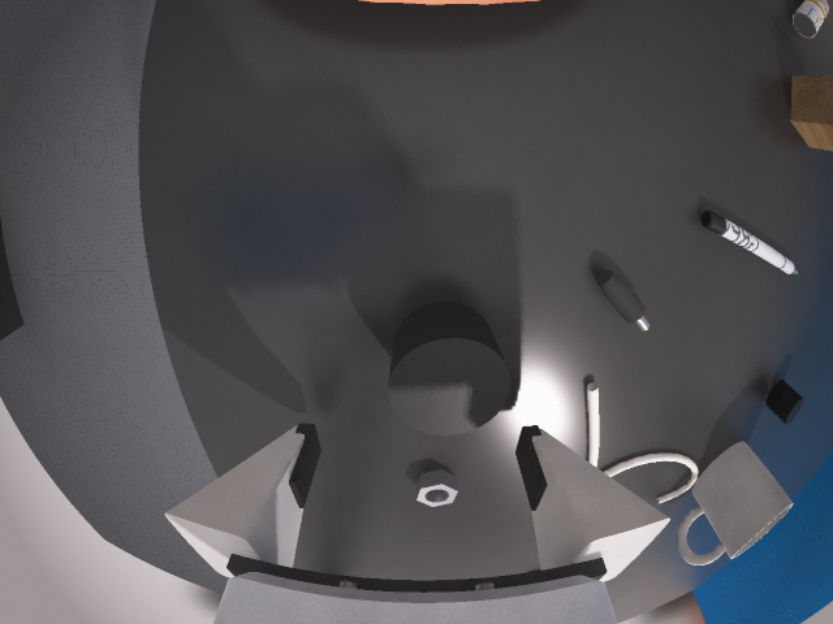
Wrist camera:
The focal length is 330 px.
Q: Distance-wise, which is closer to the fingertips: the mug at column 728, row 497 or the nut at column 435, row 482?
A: the nut
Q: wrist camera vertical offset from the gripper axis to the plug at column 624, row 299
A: up by 6.3 centimeters
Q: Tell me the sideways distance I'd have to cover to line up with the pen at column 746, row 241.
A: right by 15.3 centimeters
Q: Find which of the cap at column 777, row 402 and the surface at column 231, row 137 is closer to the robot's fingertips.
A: the surface at column 231, row 137
